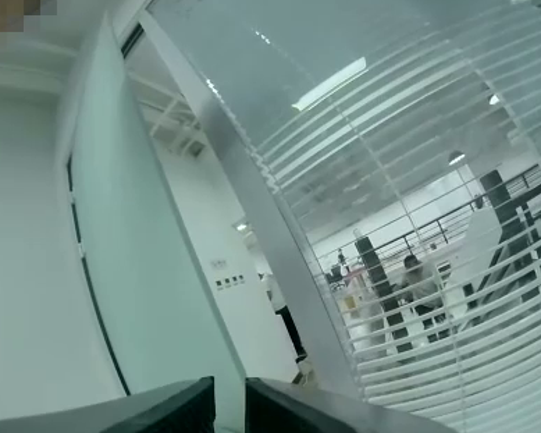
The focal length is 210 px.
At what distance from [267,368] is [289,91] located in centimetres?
211.0

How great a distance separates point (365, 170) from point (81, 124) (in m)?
1.250

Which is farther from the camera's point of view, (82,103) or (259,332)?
(259,332)

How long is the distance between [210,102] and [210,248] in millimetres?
1731

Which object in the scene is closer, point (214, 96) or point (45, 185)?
point (214, 96)

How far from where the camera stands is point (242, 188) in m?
0.344

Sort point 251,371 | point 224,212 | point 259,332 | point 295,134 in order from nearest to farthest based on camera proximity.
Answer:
point 295,134 < point 251,371 < point 259,332 < point 224,212

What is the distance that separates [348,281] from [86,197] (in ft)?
3.334

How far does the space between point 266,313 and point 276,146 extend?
7.100 feet

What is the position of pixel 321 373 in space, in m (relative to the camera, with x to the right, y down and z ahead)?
(0.086, 0.223, 0.255)

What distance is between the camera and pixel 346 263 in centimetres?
28.8

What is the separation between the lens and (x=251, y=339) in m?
1.719

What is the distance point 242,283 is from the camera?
210.5 cm

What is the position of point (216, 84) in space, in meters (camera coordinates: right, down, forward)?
(-0.100, -0.279, 0.415)

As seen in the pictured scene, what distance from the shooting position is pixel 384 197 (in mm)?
280

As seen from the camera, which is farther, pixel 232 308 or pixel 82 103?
pixel 232 308

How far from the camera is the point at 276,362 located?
1.833 meters

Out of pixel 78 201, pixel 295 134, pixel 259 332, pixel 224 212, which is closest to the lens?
pixel 295 134

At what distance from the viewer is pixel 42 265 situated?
65.7 cm

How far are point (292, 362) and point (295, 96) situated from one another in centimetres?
257.7

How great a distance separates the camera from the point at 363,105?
0.982 ft

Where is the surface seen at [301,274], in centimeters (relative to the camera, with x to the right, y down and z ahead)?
(4.5, 8.0, 29.0)

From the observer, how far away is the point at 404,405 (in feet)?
0.685
